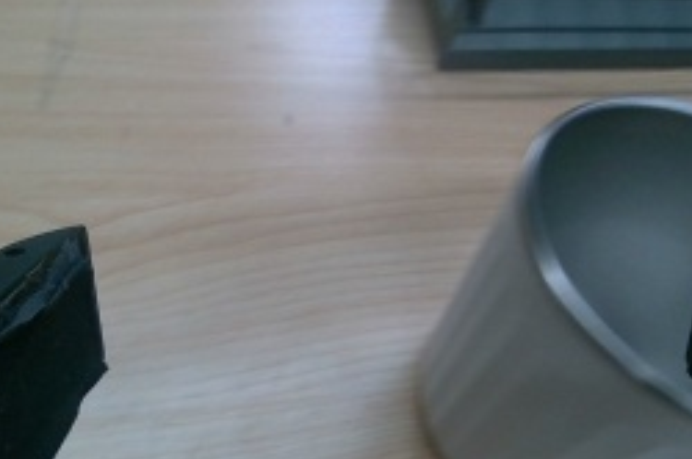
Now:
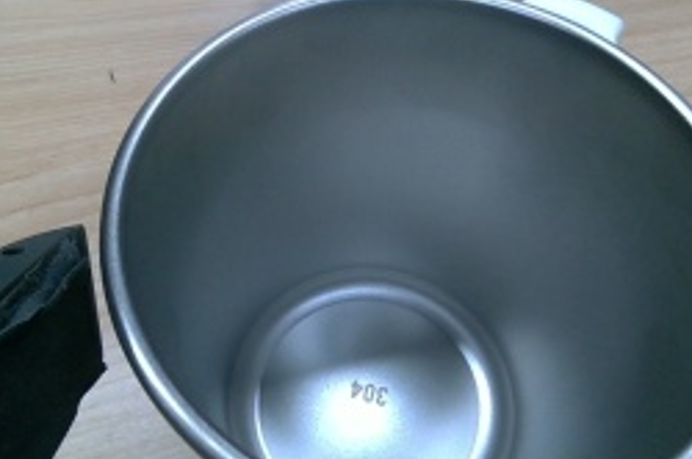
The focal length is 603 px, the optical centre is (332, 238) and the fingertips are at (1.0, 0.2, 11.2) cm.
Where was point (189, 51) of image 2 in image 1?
[350, 106]
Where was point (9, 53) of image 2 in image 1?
[201, 90]
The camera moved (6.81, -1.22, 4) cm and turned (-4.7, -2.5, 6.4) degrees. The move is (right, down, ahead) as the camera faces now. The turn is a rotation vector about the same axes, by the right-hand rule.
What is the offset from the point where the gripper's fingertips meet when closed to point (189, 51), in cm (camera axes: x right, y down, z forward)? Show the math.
Same point in image 1: (350, 106)
Lens distortion: small
Without the rotation = (350, 106) rotated by (4.7, 2.5, -6.4) degrees = (359, 50)
Parallax in x = 359 - 189 = 170 px
Pixels from centre = 359 - 332 = 27 px
Depth = (focal length · move right - pixels from centre · move ahead) / parallax = (603 · 6.81 - 27 · 4) / 170 = (4106.43 - 108) / 170 = 3998.43 / 170 = 23.5 cm
Right of the camera = (x - centre x) · depth / focal length = (189 - 332) · 23.5 / 603 = -5.6 cm
Down from the camera = (y - centre y) · depth / focal length = (51 - 238) · 23.5 / 603 = -7.3 cm
From the fingertips = (right, down, depth) - fingertips = (-5.6, -7.3, 23.5) - (1.0, 0.2, 11.2) = (-6.6, -7.5, 12.3) cm
Between the fingers? no
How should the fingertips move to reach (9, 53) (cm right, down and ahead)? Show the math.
Same point in image 1: (201, 90)
Lens distortion: small
Without the rotation = (201, 90) rotated by (4.7, 2.5, -6.4) degrees = (207, 53)
Parallax in x = 207 - 9 = 198 px
Pixels from centre = 207 - 332 = -125 px
Depth = (focal length · move right - pixels from centre · move ahead) / parallax = (603 · 6.81 - (-125) · 4) / 198 = (4106.43 - (-500)) / 198 = 4606.43 / 198 = 23.3 cm
Right of the camera = (x - centre x) · depth / focal length = (9 - 332) · 23.3 / 603 = -12.5 cm
Down from the camera = (y - centre y) · depth / focal length = (53 - 238) · 23.3 / 603 = -7.1 cm
From the fingertips = (right, down, depth) - fingertips = (-12.5, -7.1, 23.3) - (1.0, 0.2, 11.2) = (-13.5, -7.3, 12.1) cm
Between the fingers? no
